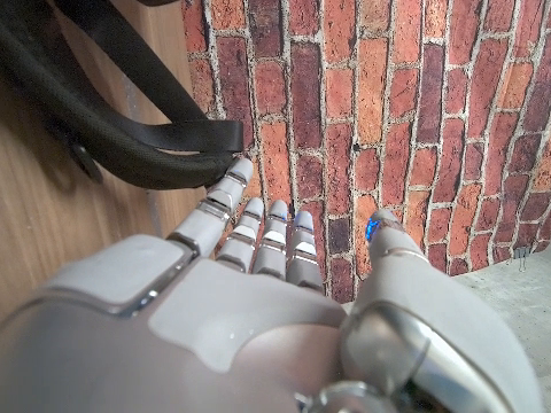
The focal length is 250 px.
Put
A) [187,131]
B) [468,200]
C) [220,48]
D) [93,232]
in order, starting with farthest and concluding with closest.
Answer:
[468,200]
[220,48]
[187,131]
[93,232]

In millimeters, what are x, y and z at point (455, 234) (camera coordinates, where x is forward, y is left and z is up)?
(639, -477, -69)

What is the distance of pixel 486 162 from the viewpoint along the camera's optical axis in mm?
588

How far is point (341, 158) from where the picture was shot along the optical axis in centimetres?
55.2

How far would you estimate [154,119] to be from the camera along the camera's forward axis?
27.9 cm

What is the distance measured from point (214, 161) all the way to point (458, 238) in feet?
2.300

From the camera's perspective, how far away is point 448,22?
0.496 meters

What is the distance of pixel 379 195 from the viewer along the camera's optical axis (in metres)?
0.585

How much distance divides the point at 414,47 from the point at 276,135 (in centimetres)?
32.1

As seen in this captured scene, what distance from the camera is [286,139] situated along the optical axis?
0.531 metres

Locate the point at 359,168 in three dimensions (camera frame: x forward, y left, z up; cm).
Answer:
(56.2, -19.1, 7.9)

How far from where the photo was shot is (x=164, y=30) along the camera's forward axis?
0.363 m

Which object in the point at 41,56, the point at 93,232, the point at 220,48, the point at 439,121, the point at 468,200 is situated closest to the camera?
the point at 41,56

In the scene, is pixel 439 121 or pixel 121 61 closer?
pixel 121 61

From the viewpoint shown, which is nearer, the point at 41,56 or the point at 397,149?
the point at 41,56

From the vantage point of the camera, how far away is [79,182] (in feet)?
0.565

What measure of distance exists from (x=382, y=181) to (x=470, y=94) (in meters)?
0.256

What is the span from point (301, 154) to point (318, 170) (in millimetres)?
50

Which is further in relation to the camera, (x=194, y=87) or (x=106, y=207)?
(x=194, y=87)

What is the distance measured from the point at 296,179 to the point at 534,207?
0.653m

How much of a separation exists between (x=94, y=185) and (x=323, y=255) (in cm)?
49.5

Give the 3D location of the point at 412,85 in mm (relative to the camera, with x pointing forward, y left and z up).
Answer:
(518, -287, 232)

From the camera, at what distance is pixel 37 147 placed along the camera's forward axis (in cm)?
14.4
